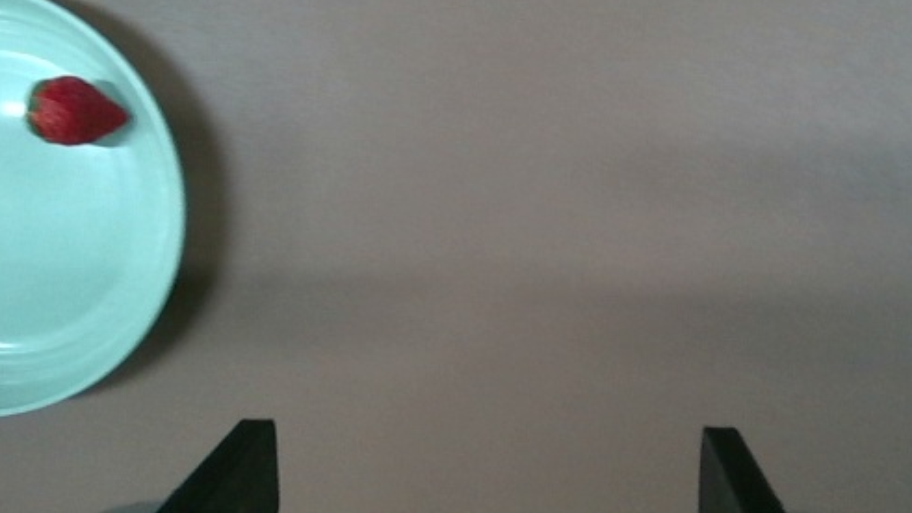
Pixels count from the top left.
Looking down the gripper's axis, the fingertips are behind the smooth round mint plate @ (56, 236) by 17.8 cm.
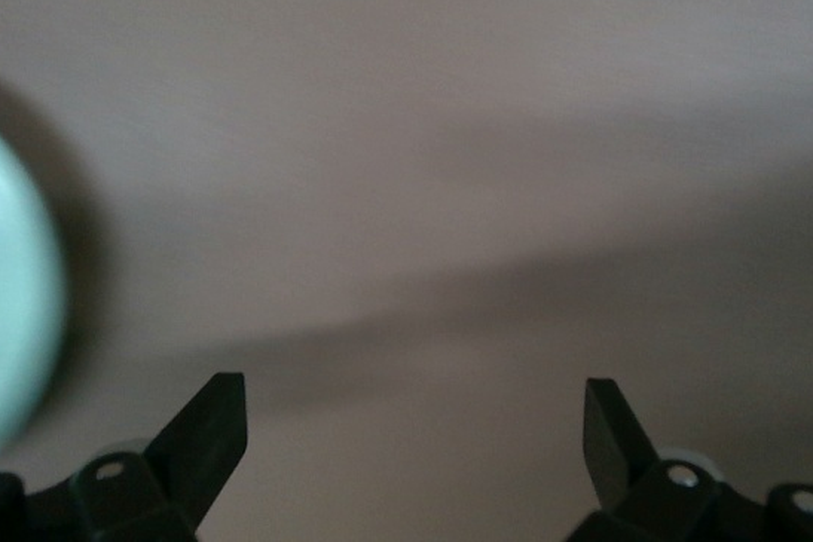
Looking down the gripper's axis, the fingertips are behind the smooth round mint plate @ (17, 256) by 7.7 cm.
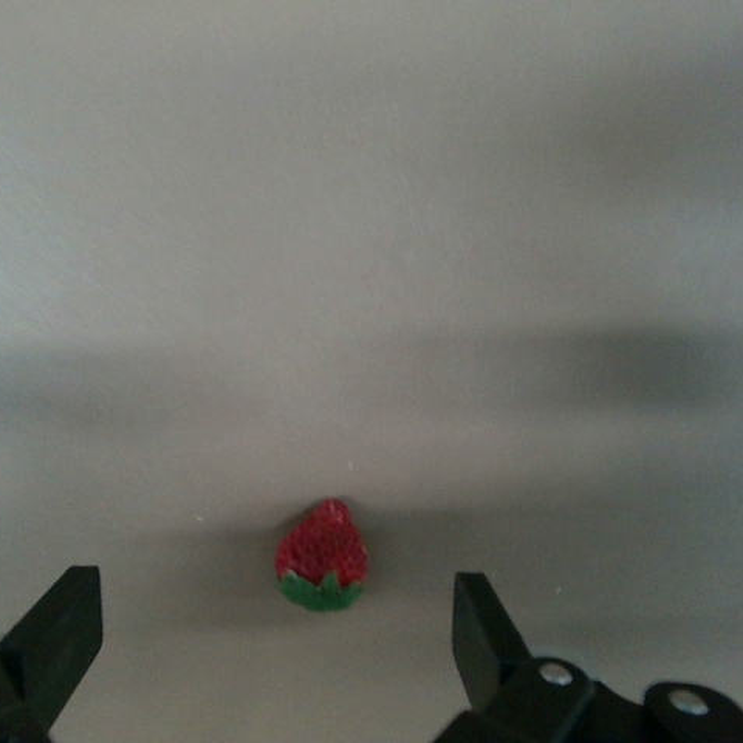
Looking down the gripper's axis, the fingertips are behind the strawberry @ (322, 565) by 3.6 cm.
